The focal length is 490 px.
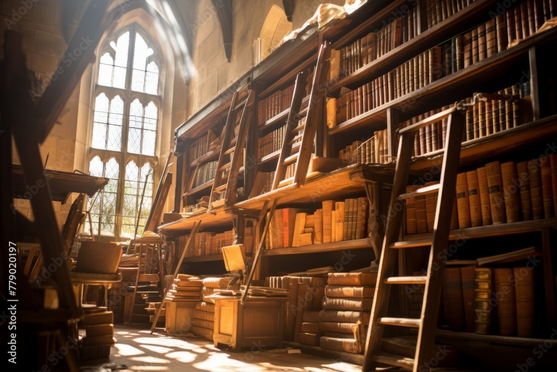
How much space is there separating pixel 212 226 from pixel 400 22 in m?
4.09

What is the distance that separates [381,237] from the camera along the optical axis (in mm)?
3590

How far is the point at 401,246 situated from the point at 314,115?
1.74m

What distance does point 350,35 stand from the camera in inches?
176

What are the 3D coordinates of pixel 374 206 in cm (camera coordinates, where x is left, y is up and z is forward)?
(-72, -15, 364)

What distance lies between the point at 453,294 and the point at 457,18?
6.24ft

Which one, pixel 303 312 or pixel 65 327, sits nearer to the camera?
pixel 65 327

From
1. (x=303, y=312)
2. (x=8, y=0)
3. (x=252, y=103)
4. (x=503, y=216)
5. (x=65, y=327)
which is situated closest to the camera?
(x=65, y=327)

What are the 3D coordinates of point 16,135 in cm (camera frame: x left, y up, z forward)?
(87, 17, 162)

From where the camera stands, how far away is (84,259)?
276 cm

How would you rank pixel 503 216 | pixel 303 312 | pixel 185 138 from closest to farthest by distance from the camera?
pixel 503 216 < pixel 303 312 < pixel 185 138

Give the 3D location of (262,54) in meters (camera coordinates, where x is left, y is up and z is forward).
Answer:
(0.28, 2.23, 8.27)

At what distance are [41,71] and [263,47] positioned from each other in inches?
200

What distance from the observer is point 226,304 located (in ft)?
13.7

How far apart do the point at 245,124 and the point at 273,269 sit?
169cm

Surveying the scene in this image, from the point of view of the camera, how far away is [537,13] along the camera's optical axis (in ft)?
9.63

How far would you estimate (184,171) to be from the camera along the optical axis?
26.1 ft

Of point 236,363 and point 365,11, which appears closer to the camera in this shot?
point 236,363

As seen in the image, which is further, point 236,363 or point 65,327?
point 236,363

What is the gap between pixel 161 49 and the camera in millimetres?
12164

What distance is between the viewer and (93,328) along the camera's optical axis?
11.1ft

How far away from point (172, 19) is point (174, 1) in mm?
391

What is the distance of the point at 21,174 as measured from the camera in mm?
4254
